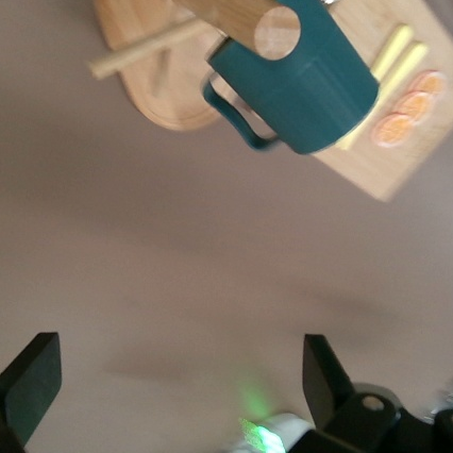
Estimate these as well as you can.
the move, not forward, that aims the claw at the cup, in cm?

right 7.6 cm, then up 12.1 cm

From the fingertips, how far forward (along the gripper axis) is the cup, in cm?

10.0 cm

